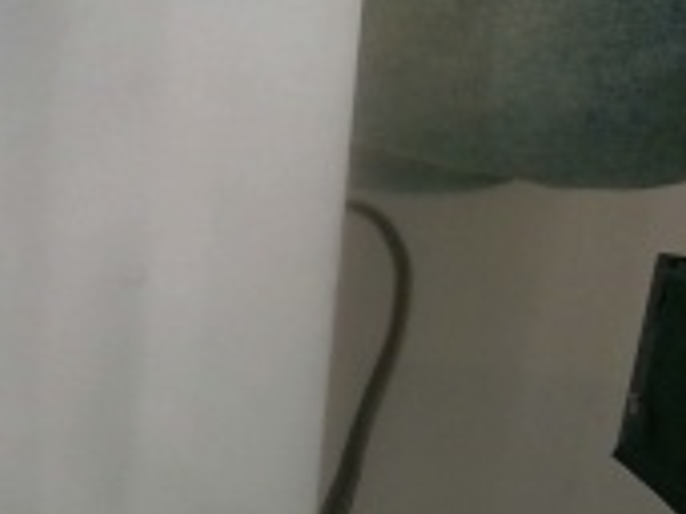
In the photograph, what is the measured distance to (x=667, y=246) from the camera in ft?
3.697

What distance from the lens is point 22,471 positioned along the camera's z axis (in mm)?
258

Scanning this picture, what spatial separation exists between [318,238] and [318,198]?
0.012 m

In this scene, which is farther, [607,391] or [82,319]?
[607,391]

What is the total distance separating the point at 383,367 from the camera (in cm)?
103.8

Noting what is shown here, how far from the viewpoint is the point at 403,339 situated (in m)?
1.042

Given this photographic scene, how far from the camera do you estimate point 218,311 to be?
0.260 m

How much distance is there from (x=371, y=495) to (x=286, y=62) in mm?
939

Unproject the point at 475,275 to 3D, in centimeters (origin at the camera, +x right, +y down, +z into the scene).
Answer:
(14.2, 2.1, 104.4)

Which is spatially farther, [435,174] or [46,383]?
[435,174]

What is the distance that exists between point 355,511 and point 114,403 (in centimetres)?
89.9

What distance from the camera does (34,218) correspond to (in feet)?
0.764

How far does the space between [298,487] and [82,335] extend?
0.297 ft

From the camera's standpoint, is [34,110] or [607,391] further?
[607,391]

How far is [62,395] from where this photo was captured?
0.832ft

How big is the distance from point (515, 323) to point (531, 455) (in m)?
0.194

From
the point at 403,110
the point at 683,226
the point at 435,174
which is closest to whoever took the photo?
the point at 403,110

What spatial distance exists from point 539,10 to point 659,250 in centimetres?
81.3

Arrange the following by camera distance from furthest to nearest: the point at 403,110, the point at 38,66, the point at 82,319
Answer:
the point at 403,110 → the point at 82,319 → the point at 38,66

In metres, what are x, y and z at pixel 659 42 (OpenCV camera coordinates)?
(0.122, -0.085, 0.382)

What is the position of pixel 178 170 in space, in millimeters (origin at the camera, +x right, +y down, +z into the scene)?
(-46, -24, 241)

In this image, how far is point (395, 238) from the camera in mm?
999

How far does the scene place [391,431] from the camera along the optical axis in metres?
1.084
